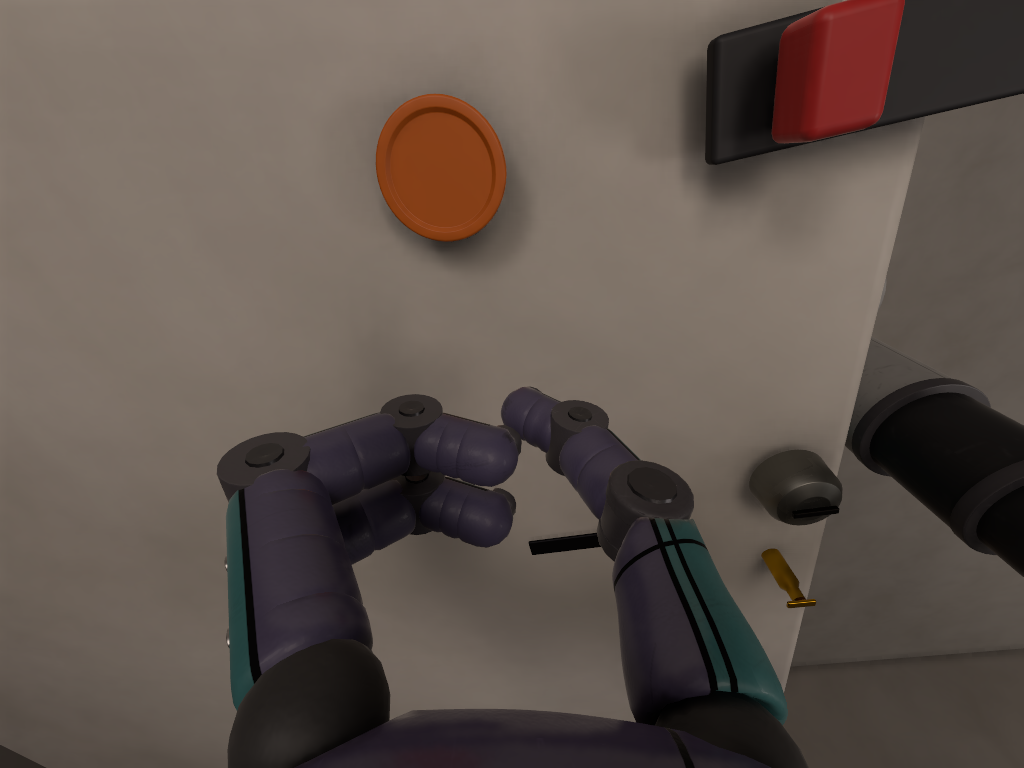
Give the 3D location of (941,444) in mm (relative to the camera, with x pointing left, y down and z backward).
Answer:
(-493, 69, -455)

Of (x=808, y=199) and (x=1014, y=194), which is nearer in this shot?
(x=808, y=199)

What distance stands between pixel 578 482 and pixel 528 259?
189mm

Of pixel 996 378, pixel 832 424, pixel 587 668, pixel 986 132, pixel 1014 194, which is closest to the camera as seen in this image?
pixel 832 424

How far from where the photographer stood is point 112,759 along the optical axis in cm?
65.2

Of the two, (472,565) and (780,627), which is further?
(780,627)

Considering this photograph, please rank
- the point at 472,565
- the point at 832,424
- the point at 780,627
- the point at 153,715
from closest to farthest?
the point at 832,424 → the point at 472,565 → the point at 780,627 → the point at 153,715

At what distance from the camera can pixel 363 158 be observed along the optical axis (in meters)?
0.214

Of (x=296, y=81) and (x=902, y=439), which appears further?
(x=902, y=439)

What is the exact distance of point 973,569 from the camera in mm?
1572

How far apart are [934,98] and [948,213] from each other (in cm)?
117.7

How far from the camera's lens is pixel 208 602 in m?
0.424

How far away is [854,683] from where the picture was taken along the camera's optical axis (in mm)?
1859

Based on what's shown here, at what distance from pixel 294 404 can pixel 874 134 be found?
1.269 feet

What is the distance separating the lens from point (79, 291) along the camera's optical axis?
0.837 feet

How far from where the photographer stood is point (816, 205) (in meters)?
0.220

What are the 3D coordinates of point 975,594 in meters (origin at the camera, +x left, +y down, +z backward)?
(-1.929, 0.876, -1.650)

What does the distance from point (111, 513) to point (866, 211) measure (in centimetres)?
61.4

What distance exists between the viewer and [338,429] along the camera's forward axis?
0.205ft

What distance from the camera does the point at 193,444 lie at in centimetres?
31.6

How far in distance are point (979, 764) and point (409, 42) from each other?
113.41 inches

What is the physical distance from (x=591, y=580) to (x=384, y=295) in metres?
0.326

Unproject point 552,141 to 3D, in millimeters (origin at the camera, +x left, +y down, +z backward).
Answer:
(-21, -127, -208)
